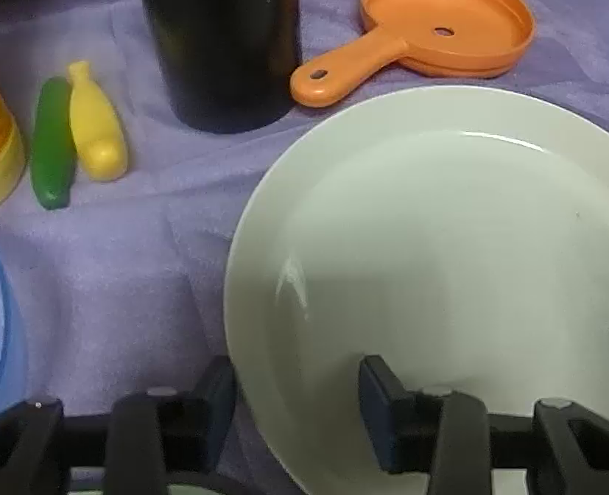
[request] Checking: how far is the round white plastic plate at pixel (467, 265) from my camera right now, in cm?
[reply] 19.6 cm
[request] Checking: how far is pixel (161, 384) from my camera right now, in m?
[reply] 0.176 m
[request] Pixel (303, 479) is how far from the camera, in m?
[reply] 0.148 m
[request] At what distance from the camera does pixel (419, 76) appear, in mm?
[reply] 244 mm
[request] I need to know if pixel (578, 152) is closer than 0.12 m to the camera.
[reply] No
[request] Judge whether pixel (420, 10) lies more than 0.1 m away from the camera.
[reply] Yes
